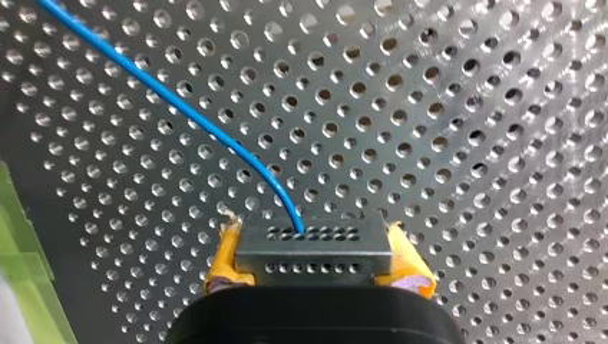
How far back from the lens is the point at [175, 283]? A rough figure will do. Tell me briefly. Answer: It's 32 centimetres away.
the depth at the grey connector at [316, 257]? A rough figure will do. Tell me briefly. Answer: The camera is 11 centimetres from the grey connector at [316, 257].
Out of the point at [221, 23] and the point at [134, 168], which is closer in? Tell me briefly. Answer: Should be the point at [221, 23].
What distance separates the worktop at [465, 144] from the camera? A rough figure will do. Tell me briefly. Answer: Approximately 25 centimetres.
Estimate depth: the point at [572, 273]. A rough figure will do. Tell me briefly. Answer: Maybe 27 centimetres.
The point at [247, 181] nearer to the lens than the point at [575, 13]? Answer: No.
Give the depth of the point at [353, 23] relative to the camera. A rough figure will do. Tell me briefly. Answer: 23 centimetres.
